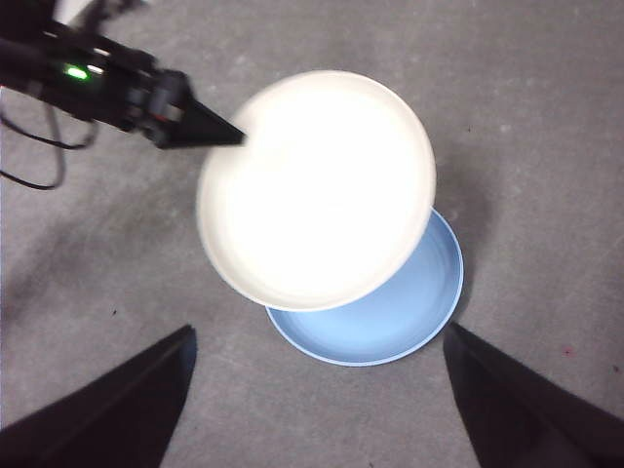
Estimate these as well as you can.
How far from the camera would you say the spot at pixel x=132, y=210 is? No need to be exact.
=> 56 cm
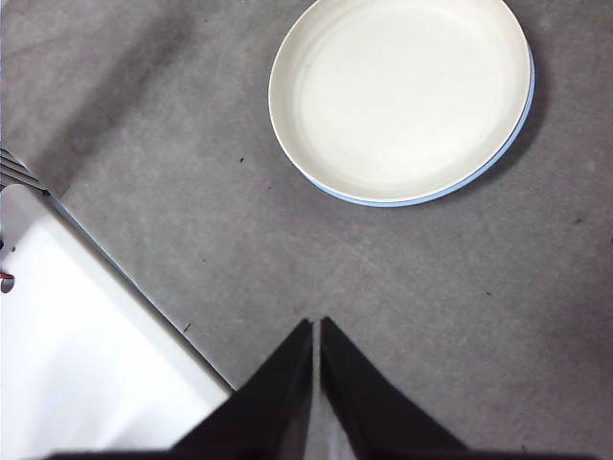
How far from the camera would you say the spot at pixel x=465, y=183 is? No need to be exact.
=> 31 cm
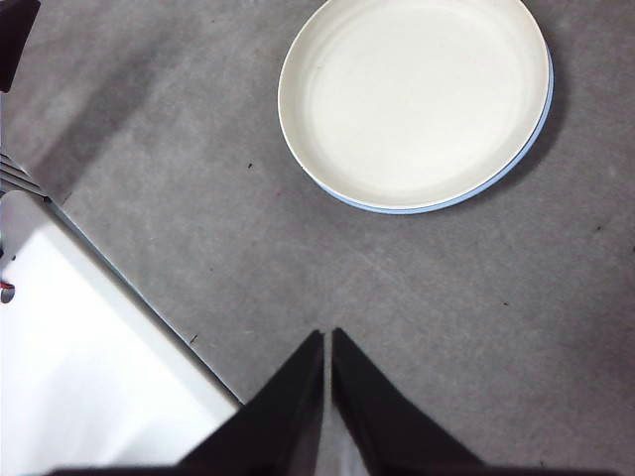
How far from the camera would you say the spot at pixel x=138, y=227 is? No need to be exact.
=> 42 cm
